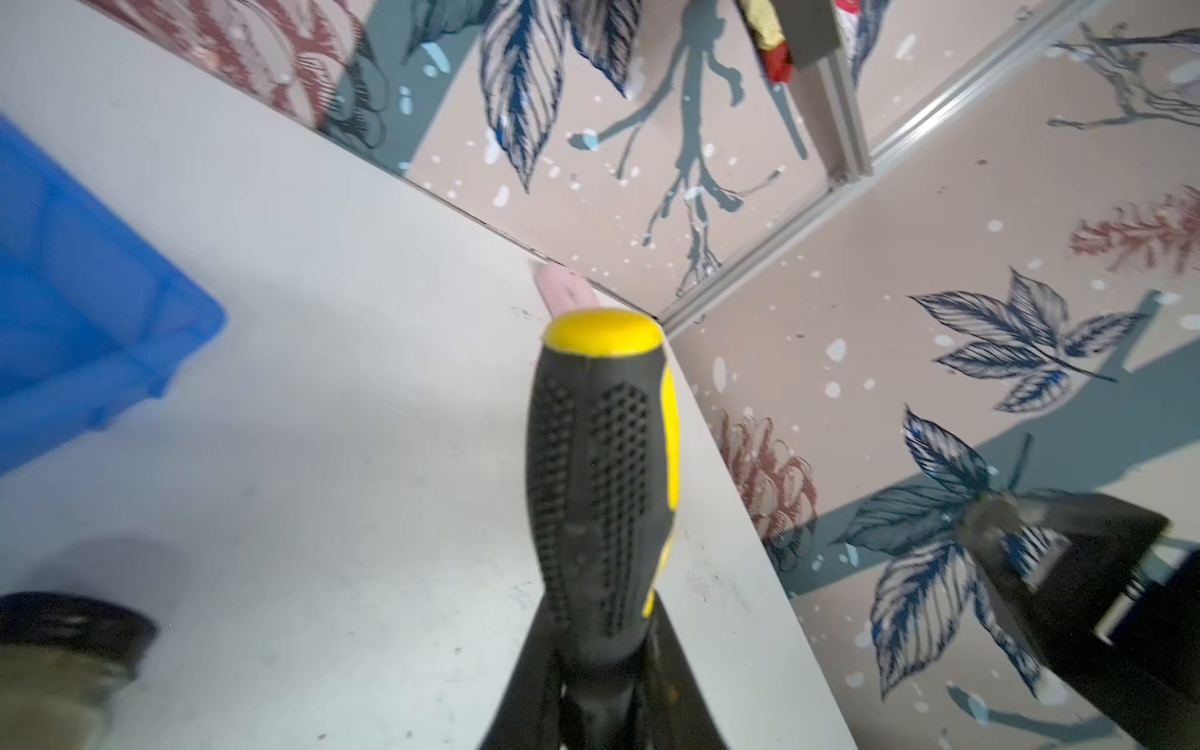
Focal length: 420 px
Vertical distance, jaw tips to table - 175 millimeters
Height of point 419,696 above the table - 0 millimeters
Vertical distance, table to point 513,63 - 145 millimeters
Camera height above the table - 245 millimeters
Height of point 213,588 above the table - 0 millimeters
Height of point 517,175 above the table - 55 millimeters
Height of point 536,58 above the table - 164 millimeters
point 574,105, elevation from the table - 158 millimeters
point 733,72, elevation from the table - 316 millimeters
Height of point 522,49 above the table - 160 millimeters
